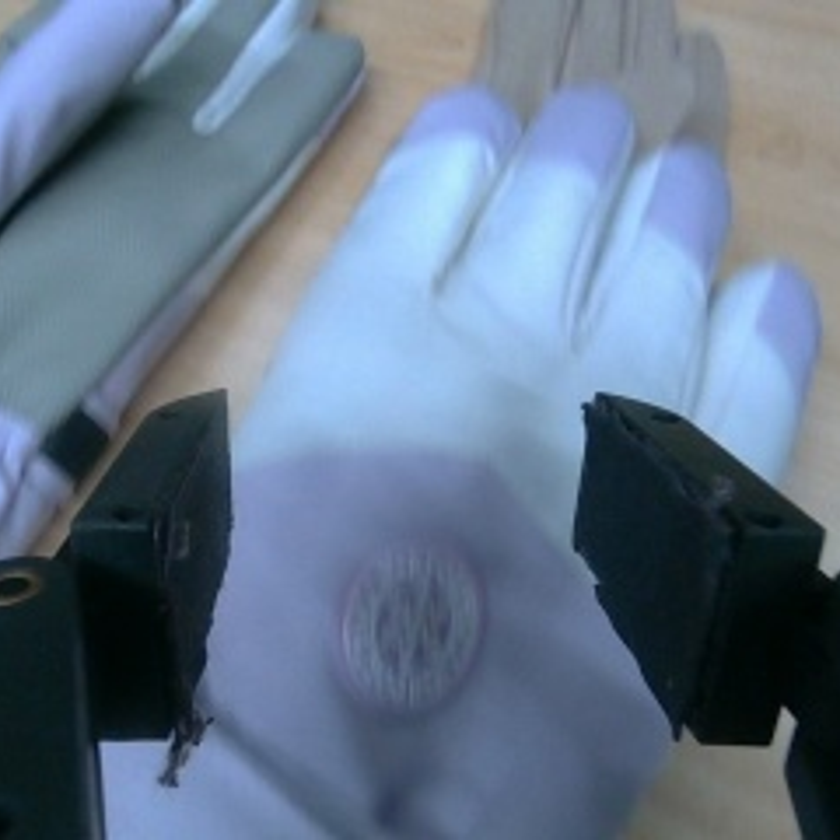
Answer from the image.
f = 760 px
Based on the image, is the round emblem less than 53 mm across?
=> yes
To get to the round emblem, what vertical direction in the photo does the white-backed glove need to move in?
=> down
